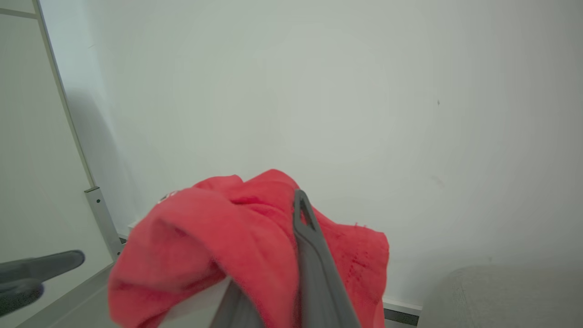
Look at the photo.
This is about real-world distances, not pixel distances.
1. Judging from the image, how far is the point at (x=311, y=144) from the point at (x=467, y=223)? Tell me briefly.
Straight-line distance, the point at (x=311, y=144) to the point at (x=467, y=223): 15.5in.
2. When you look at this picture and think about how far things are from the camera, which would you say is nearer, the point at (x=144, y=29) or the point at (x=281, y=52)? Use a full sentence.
Of the point at (x=144, y=29) and the point at (x=281, y=52), the lower depth value goes to the point at (x=281, y=52).
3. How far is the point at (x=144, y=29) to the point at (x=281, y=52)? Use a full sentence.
A straight line from the point at (x=144, y=29) to the point at (x=281, y=52) would be 17.2in long.
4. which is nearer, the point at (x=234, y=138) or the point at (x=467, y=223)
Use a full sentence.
Of the point at (x=467, y=223) and the point at (x=234, y=138), the one nearer the lens is the point at (x=467, y=223).
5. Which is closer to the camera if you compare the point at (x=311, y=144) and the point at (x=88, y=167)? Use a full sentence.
When the point at (x=311, y=144) and the point at (x=88, y=167) are compared by distance to the camera, the closer is the point at (x=311, y=144).
